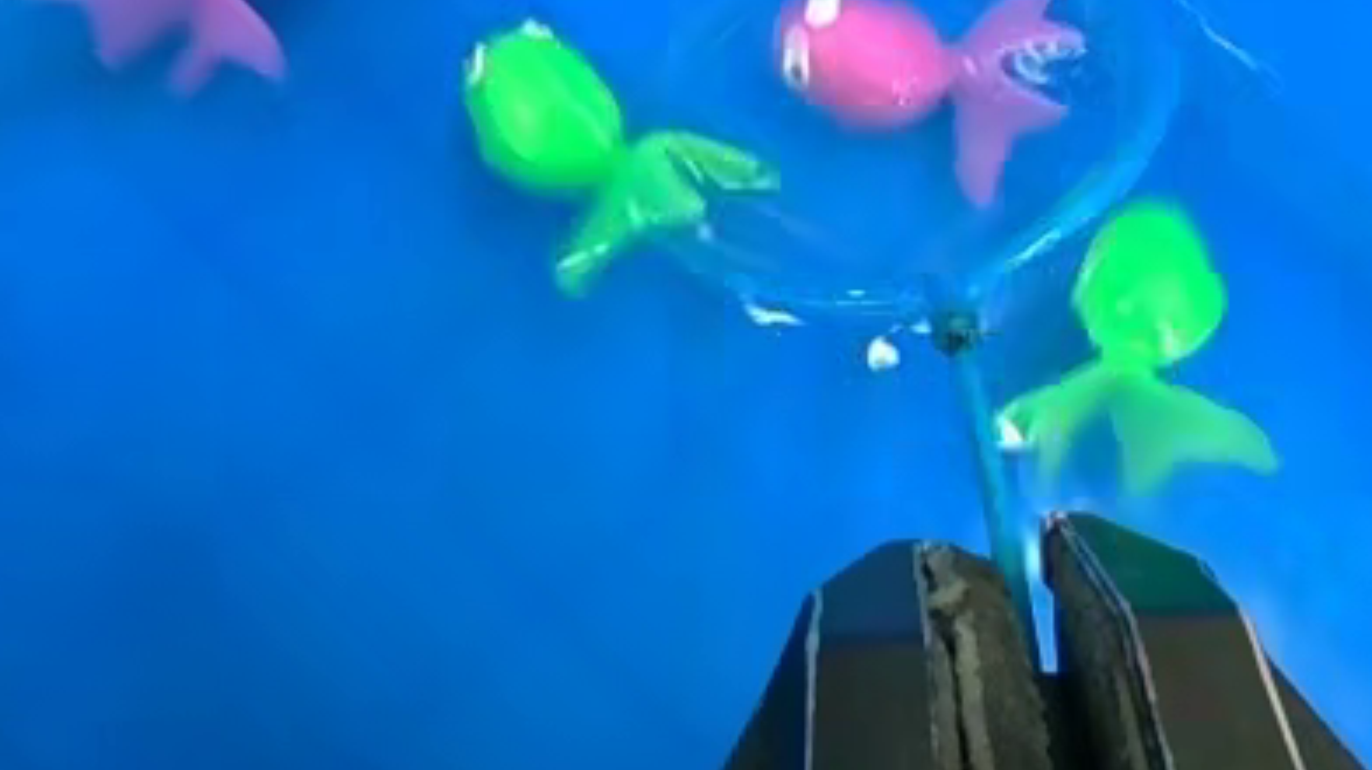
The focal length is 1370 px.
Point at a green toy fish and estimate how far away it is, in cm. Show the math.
Pixel: (1146, 299)
Edge pixels: (1083, 264), (1151, 489)
Span in pixels = sqrt((1151 - 1083)^2 + (489 - 264)^2) = 235 px
Physical span ≈ 2.7 cm
Distance = focal length * physical span / span in pixels = 1370 * 2.7 / 235 = 15.7 cm
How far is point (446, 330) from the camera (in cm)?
15.9
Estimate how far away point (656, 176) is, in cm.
16.4
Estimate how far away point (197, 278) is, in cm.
15.8
